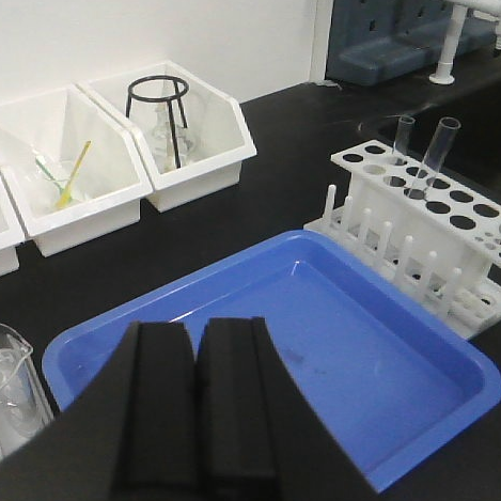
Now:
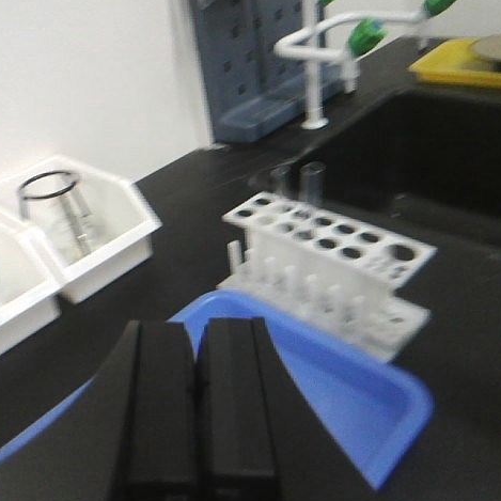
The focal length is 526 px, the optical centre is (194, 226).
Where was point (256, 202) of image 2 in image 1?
[367, 149]
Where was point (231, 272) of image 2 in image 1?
[322, 215]
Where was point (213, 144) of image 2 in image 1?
[324, 80]
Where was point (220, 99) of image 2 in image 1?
[346, 32]
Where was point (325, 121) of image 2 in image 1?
[452, 78]
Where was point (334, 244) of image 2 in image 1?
[445, 209]
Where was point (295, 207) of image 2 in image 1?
[410, 162]
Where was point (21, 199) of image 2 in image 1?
[129, 97]
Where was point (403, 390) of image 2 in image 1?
[481, 372]
